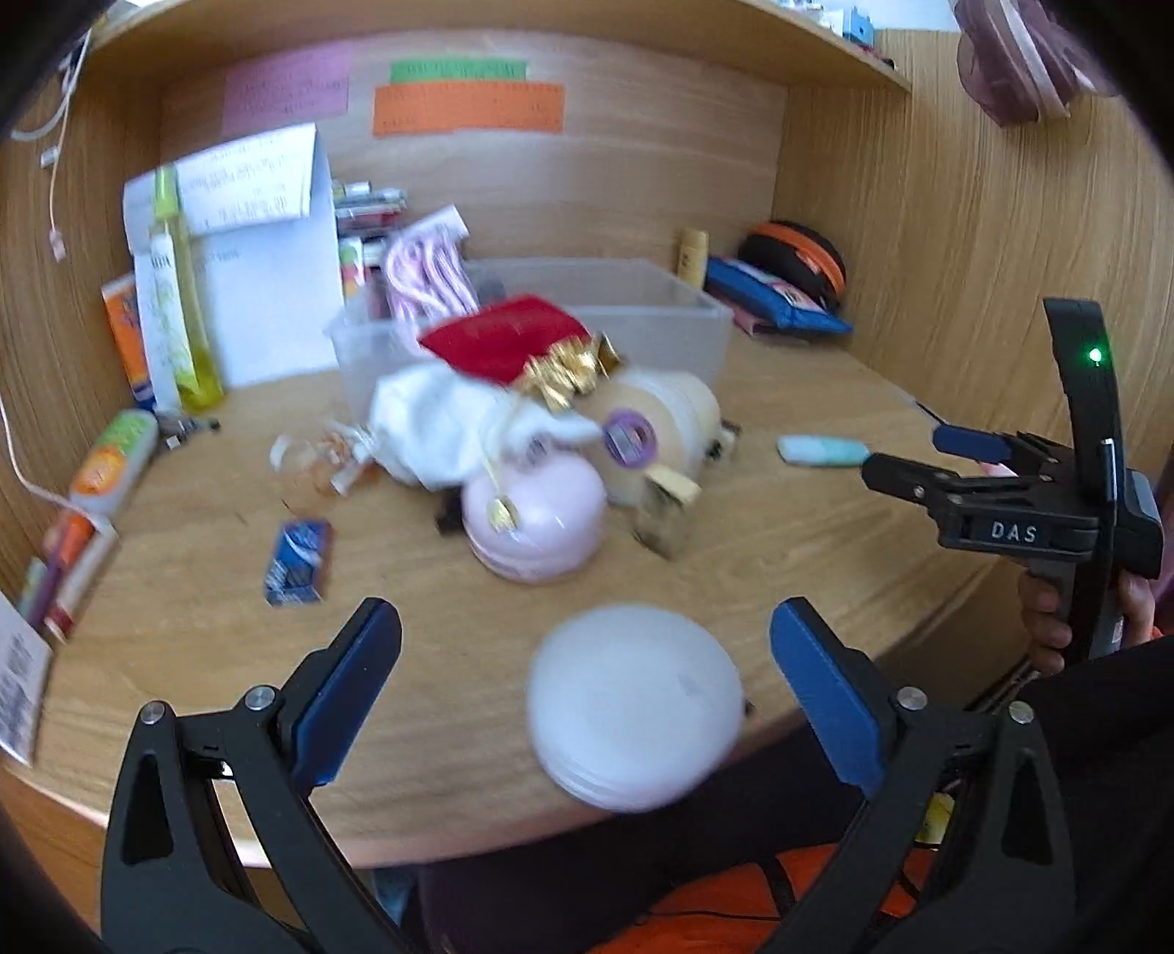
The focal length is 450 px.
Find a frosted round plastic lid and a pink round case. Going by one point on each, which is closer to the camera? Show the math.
Frosted round plastic lid: pixel (633, 707), depth ≈ 11.3 cm
Pink round case: pixel (556, 494), depth ≈ 17.6 cm
Depths: 11.3 < 17.6
Answer: frosted round plastic lid
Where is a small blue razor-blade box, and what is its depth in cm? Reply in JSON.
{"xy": [295, 577], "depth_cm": 16.3}
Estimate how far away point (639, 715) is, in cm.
11.1
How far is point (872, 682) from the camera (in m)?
0.066
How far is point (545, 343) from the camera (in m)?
0.194
